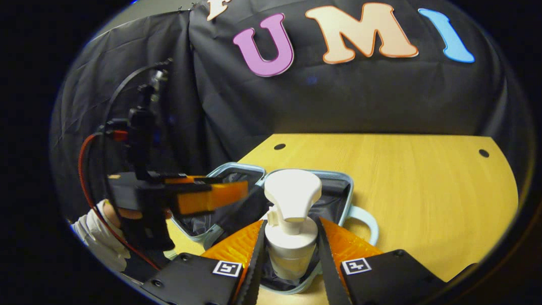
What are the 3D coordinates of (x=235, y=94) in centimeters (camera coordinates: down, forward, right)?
(-36.0, 82.8, -20.3)

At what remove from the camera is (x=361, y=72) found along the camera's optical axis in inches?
18.37

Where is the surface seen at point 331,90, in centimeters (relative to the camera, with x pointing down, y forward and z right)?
(-28.7, 57.7, 23.7)

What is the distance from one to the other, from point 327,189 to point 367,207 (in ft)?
0.37

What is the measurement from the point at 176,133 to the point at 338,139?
0.90 m

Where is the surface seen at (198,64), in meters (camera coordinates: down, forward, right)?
(-0.622, 0.813, -0.482)

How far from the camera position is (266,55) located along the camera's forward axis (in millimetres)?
610

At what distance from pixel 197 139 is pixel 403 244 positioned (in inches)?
41.84

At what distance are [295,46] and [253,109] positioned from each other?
1.412 feet

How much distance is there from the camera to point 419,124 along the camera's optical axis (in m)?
0.45

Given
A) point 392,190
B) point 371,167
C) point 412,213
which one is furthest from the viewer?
point 371,167

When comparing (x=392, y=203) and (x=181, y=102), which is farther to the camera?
(x=181, y=102)

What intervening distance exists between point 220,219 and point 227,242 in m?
0.23

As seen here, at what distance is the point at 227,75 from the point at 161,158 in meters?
0.72

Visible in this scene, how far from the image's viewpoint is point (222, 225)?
0.946 ft

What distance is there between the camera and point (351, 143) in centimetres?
59.4

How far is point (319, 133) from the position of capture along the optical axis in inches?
28.96

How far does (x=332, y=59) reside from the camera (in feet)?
1.61

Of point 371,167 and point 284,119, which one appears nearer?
point 371,167

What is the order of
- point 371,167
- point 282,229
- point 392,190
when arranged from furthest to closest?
point 371,167 → point 392,190 → point 282,229

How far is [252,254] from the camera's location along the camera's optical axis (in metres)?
0.09

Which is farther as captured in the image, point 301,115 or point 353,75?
point 301,115

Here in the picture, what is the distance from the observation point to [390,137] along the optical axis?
21.13 inches
